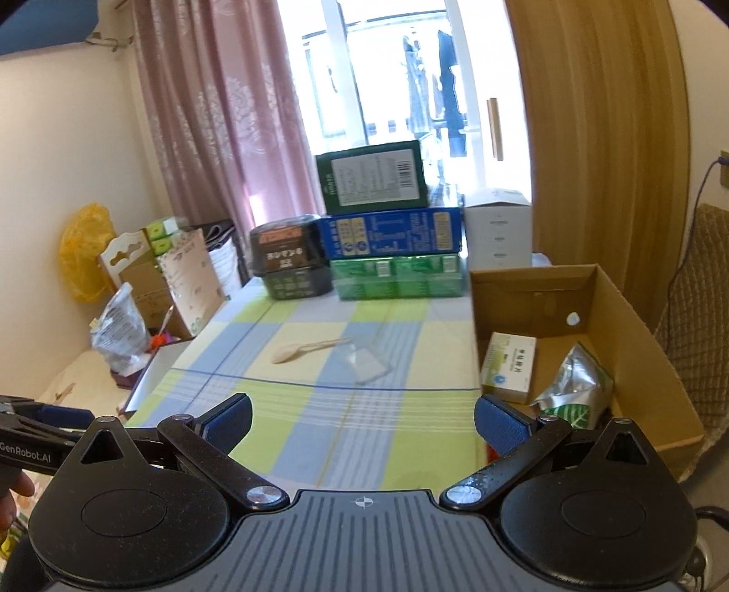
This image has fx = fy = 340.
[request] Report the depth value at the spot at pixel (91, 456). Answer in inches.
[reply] approximately 2.3 inches
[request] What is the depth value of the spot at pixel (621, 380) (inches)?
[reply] approximately 13.6 inches
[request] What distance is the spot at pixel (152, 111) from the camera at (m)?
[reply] approximately 1.477 metres
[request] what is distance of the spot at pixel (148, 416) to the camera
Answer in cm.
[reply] approximately 50.9 centimetres
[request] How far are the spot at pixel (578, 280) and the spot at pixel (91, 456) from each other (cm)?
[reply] approximately 54.3 centimetres
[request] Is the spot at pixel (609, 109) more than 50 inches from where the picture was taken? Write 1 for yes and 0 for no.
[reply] 0
